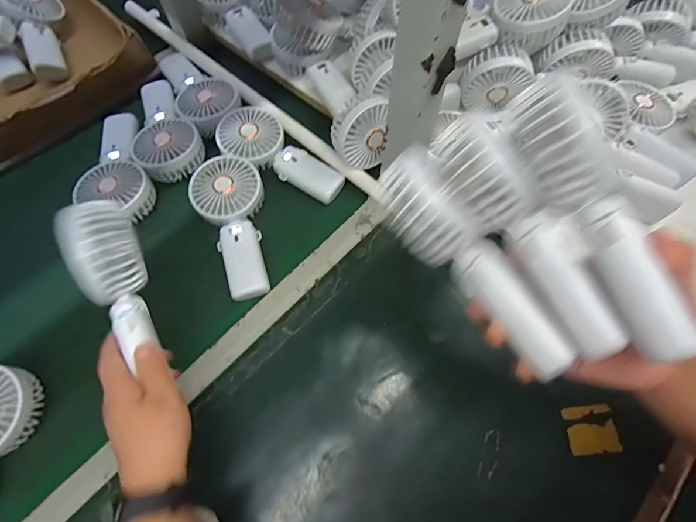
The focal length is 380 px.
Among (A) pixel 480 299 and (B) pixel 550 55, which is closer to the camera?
(A) pixel 480 299

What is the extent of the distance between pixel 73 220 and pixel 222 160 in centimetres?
21.3

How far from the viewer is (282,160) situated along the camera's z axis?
0.508 metres

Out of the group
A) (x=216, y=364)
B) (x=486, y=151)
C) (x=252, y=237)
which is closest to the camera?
(x=486, y=151)

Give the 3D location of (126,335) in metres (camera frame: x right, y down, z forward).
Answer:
(-0.185, 0.062, 0.320)

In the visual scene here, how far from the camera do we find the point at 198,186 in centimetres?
48.0

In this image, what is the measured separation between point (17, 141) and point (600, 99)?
75.3 centimetres

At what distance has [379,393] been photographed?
1.379ft

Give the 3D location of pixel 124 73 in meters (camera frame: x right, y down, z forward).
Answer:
(-0.333, -0.279, 0.570)

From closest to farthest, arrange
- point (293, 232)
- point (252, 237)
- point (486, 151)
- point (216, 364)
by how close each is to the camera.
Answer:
point (486, 151), point (216, 364), point (252, 237), point (293, 232)

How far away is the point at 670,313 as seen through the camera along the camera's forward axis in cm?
20.3

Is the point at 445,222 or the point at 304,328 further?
the point at 304,328

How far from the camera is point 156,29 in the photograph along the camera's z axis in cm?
62.0

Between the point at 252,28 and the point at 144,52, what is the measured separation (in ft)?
0.551

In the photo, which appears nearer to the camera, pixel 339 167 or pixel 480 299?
pixel 480 299

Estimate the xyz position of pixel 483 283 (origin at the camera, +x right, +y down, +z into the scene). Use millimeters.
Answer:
(90, 15, 255)

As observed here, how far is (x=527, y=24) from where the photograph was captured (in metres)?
0.447

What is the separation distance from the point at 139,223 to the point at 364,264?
28.9 centimetres

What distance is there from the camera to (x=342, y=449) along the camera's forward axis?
38.5 centimetres

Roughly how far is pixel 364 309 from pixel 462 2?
0.306 metres

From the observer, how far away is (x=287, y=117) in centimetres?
53.2

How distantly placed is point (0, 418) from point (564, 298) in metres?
0.503

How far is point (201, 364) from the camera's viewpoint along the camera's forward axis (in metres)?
0.419
